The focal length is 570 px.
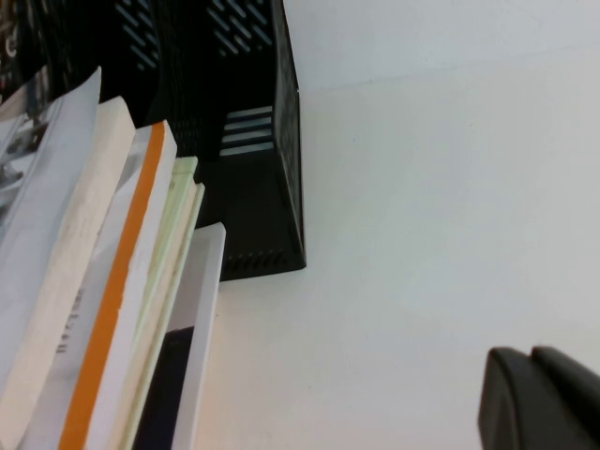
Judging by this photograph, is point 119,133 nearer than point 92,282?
No

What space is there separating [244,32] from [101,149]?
0.969 feet

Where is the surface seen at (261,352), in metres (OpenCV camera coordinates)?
(-0.021, 0.065, 0.321)

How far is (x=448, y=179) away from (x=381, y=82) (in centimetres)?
17.1

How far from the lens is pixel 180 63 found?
0.43 meters

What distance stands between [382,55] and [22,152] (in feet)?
1.20

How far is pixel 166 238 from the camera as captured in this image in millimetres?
253

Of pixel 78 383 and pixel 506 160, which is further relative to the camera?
pixel 506 160

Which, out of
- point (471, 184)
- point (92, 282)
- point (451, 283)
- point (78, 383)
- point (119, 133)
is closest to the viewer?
point (78, 383)

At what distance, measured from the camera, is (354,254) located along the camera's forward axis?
369mm

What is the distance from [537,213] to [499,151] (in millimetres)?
77

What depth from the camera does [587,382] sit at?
0.10 m

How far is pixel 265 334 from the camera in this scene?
0.33 m

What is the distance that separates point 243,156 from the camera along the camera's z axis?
1.007 feet

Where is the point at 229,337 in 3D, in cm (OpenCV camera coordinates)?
(-4.1, 5.8, 33.4)

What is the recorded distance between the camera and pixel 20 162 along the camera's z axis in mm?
269

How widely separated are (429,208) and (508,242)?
0.06 meters

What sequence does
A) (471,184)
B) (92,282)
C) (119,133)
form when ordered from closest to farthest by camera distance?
1. (92,282)
2. (119,133)
3. (471,184)

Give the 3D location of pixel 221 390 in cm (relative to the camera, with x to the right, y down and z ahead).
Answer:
(-4.1, 8.2, 30.6)

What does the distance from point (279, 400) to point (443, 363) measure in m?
0.09

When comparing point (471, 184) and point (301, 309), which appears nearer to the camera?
point (301, 309)

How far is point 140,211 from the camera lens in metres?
0.24

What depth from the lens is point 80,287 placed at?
0.701 feet
